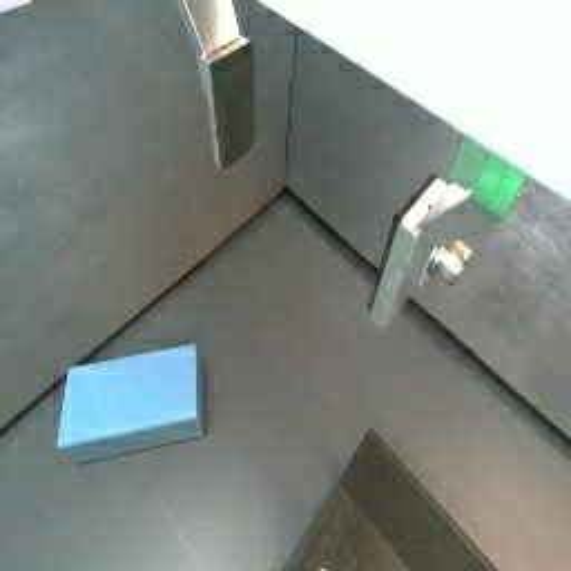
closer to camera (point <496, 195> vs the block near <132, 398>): Point <496, 195>.
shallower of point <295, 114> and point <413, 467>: Point <413, 467>.
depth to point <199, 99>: 0.347 m.
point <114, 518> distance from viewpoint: 0.252 m.
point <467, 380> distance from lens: 0.307 m.
